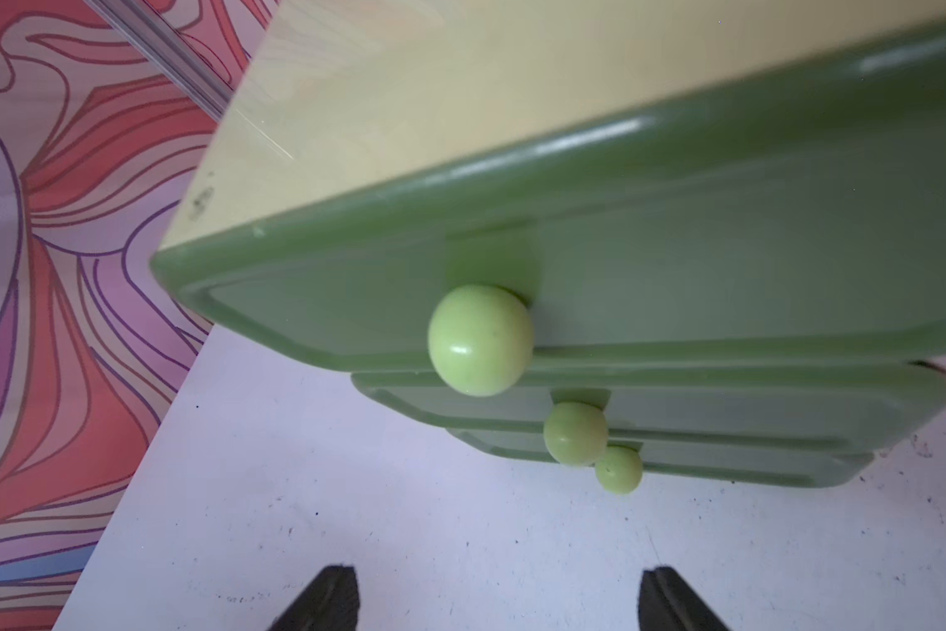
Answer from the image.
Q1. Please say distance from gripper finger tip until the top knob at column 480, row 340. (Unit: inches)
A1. 2.1 inches

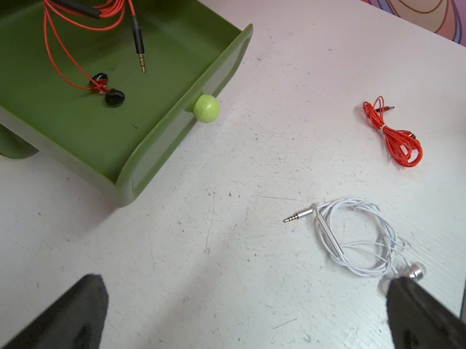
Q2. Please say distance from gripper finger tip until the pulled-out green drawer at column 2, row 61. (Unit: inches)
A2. 10.4 inches

